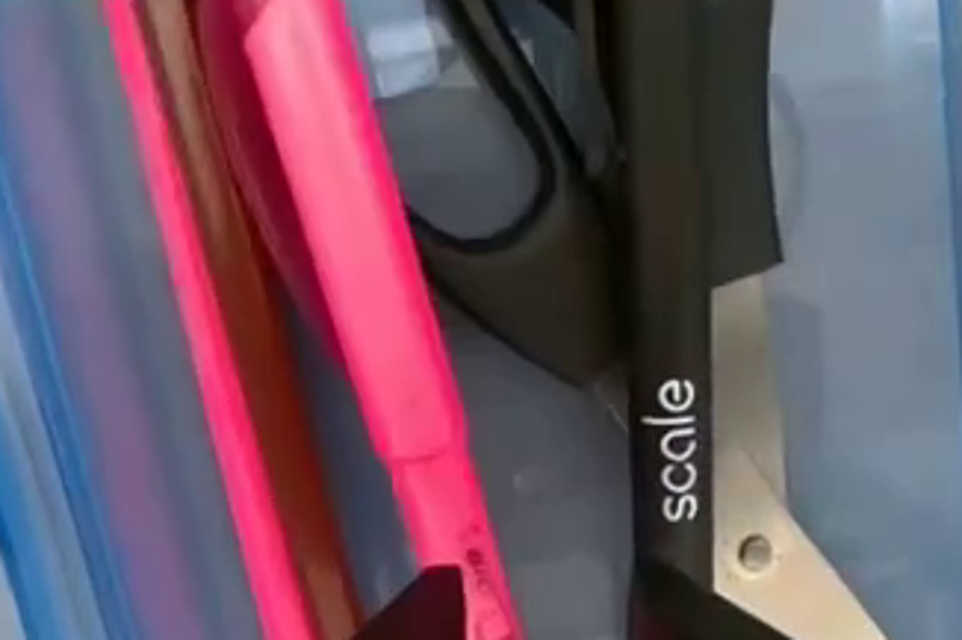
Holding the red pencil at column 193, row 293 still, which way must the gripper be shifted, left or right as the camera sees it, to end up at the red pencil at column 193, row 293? Left
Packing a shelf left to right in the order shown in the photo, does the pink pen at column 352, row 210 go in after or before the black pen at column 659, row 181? Before
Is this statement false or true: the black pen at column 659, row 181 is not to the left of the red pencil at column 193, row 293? True
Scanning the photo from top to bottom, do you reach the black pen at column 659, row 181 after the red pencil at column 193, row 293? No
